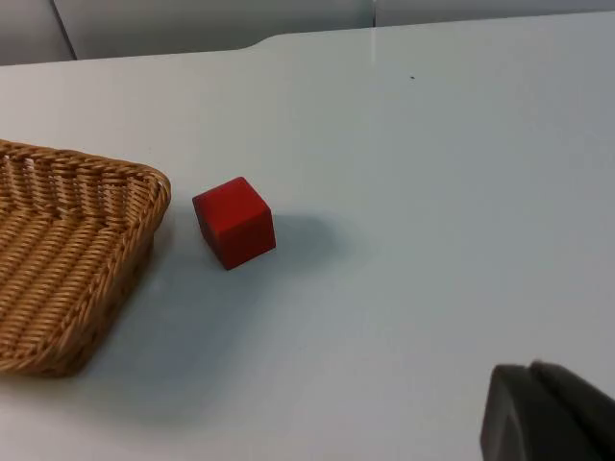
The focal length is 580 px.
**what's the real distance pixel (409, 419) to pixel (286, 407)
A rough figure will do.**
About 0.09 meters.

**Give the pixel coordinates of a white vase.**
I don't see a white vase.

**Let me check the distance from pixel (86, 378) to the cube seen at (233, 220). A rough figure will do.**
About 0.16 meters.

